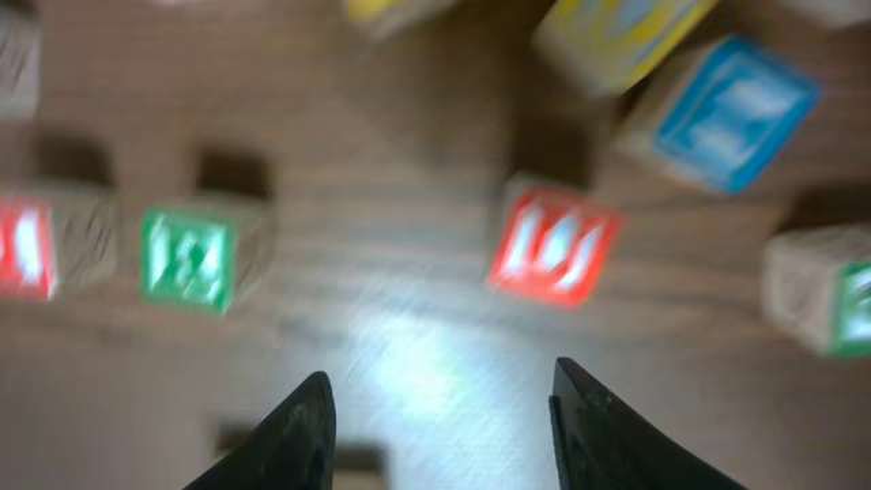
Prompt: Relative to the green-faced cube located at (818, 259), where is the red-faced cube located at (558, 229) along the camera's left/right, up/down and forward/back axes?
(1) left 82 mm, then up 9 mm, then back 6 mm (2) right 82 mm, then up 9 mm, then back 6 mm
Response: 1

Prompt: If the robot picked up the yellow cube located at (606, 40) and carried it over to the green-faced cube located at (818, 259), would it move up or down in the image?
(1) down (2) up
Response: 1

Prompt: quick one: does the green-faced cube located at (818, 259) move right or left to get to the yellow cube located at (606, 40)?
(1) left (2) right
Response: 1

